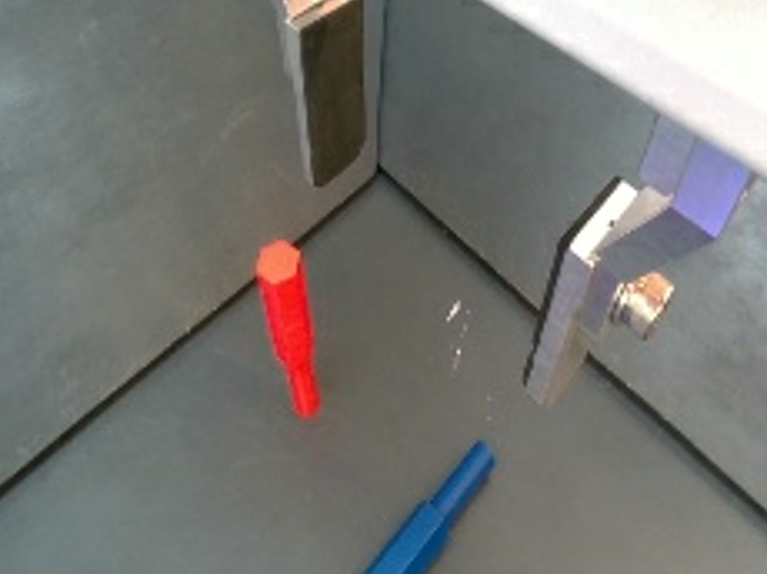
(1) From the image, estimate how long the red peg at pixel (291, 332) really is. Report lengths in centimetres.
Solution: 10 centimetres.
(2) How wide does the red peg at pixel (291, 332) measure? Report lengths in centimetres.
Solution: 2 centimetres.
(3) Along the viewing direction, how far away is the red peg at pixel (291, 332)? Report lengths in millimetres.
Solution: 279 millimetres.
